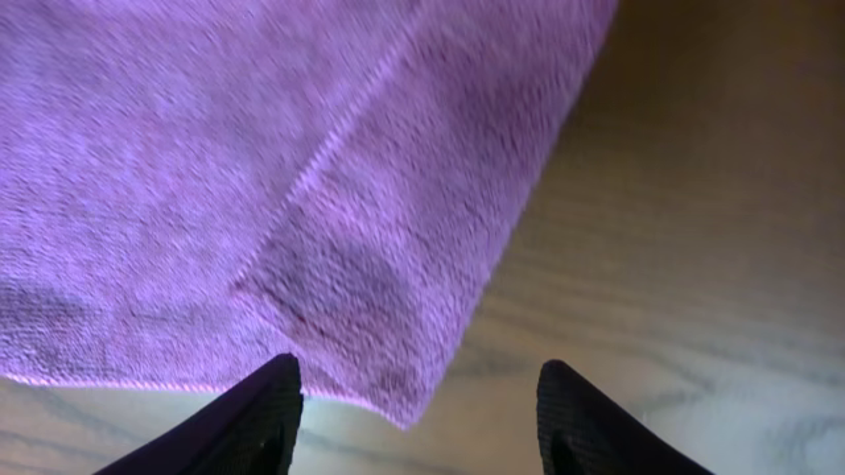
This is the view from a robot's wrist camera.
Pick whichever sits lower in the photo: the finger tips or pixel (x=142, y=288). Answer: the finger tips
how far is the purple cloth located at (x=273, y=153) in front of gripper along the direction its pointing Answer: 7.3 centimeters
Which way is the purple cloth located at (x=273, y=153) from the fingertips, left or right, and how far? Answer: 5.0 centimeters left
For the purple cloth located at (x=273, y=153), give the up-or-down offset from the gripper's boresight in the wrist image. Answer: 3.6 centimeters up
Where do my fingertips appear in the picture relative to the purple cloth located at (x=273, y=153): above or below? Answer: below
